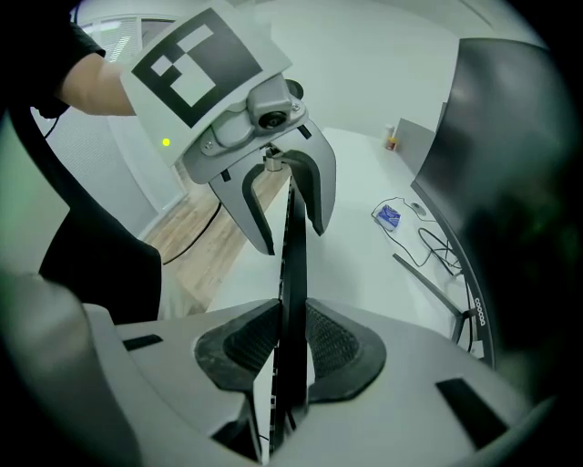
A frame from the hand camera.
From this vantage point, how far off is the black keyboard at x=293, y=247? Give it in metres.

0.14

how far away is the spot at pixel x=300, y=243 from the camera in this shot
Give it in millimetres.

141

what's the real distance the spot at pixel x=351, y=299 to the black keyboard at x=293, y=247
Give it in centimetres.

17

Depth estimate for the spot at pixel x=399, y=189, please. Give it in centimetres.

47

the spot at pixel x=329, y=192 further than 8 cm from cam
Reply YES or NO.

YES

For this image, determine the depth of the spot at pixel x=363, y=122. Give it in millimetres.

1347

